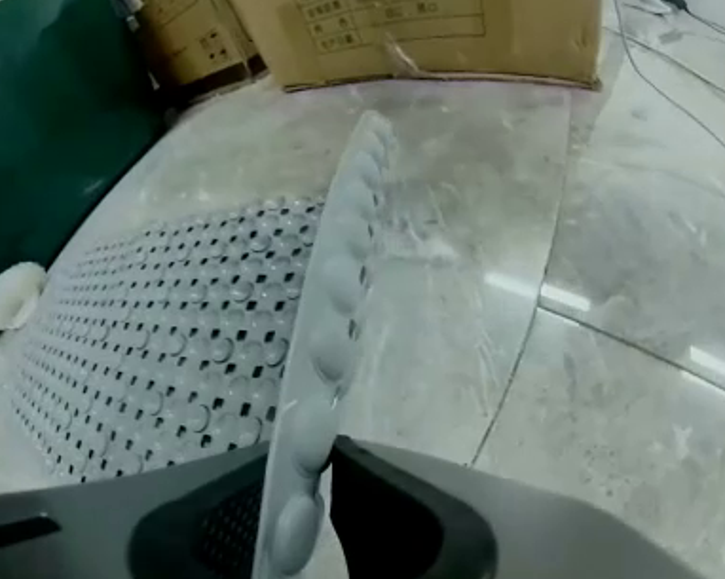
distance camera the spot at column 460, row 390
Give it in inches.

Approx. 6.2 inches

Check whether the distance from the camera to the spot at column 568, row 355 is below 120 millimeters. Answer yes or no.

No

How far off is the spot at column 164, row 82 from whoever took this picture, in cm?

Approx. 72.6 centimeters

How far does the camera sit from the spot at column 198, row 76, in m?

Approx. 0.686 meters

